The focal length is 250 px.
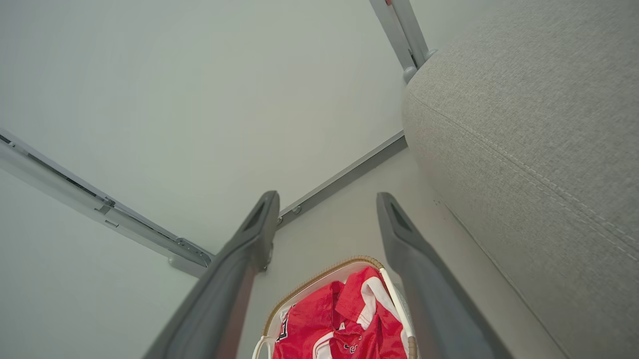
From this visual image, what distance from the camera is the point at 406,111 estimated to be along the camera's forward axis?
437 mm

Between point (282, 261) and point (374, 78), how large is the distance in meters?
0.673

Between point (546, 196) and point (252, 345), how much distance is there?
32.09 inches

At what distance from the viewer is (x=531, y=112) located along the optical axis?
0.743ft

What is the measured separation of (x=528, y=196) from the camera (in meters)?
0.215

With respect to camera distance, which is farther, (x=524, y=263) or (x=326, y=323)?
(x=326, y=323)

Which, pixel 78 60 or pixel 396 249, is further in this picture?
pixel 78 60

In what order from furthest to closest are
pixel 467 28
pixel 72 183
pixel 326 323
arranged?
pixel 72 183
pixel 326 323
pixel 467 28

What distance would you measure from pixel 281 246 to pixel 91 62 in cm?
76.8

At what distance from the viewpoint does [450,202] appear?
0.409 metres

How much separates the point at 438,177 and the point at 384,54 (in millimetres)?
437

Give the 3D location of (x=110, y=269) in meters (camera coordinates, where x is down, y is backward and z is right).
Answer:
(0.214, -0.679, -0.601)

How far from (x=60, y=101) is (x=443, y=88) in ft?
2.963

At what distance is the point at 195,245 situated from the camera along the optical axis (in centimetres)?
101.2

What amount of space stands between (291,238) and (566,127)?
84.4 cm

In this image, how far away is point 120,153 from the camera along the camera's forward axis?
2.410ft

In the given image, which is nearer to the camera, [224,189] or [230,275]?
[230,275]

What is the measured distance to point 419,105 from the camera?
0.391 metres

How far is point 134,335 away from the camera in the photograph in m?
0.642

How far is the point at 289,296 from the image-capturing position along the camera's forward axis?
55.9 centimetres

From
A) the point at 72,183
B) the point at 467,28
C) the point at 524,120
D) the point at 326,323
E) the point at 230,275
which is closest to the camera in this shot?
the point at 230,275

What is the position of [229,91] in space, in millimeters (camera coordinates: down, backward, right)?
(-284, -671, -248)

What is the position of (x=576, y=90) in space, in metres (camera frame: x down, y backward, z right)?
(-0.090, -0.201, 0.222)
